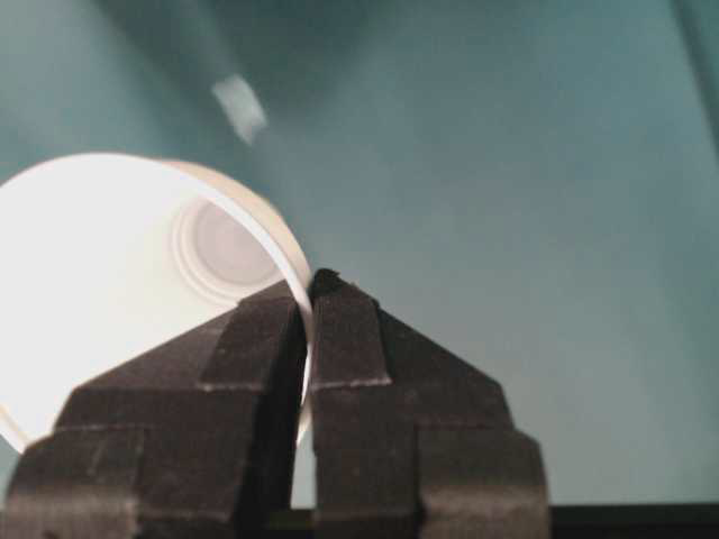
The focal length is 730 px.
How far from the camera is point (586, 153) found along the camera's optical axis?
0.264 meters

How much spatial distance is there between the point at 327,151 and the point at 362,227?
3.2 centimetres

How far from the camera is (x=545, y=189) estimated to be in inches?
10.66

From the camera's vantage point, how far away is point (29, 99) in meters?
0.275

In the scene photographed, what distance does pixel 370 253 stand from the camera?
28.7 cm

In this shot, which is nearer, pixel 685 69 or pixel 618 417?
pixel 685 69

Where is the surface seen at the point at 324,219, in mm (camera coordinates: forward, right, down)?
(283, -12, -24)

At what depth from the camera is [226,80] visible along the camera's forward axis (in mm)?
266

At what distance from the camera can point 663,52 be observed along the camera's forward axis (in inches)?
9.76

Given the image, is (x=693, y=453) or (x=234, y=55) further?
(x=693, y=453)

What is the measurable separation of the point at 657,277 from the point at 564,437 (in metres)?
0.079

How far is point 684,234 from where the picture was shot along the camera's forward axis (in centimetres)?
27.2

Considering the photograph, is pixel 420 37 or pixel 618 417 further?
pixel 618 417

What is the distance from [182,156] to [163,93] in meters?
0.024

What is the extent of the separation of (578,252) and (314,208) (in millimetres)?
102

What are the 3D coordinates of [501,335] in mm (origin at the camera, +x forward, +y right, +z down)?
(295, 59, 22)

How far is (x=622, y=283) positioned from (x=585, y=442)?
73 millimetres

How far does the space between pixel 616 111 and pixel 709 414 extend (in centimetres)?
13.3

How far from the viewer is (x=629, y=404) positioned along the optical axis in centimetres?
30.0

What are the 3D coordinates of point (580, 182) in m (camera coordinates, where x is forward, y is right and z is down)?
(0.268, 0.083, -0.036)

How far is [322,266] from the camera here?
0.952ft
